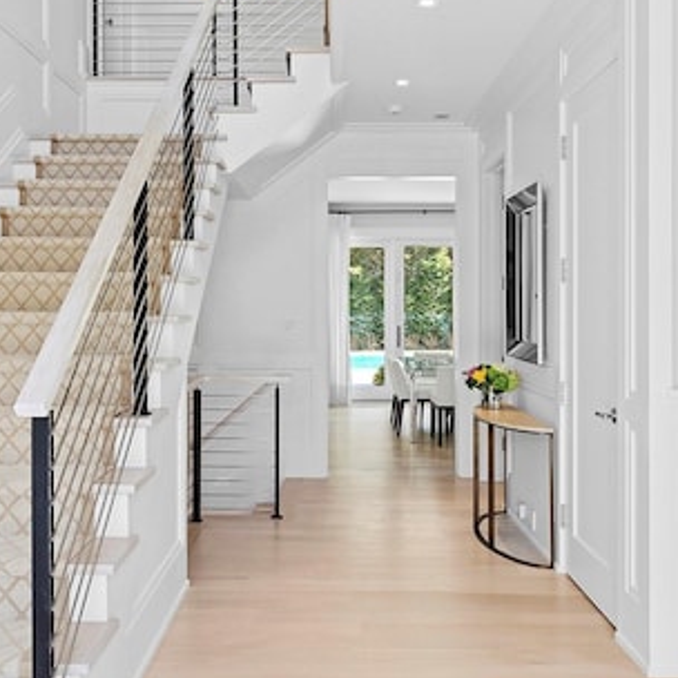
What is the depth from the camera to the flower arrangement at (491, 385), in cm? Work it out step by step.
Opposite edges: (463, 383), (520, 383)
Actual span across the line of sight ≈ 33.2 cm
Apparent span = 520 - 463 = 57 px
Focal length ≈ 880 px
Distance from the camera = focal length * actual span / apparent span = 880 * 33.2 / 57 = 512.6 cm
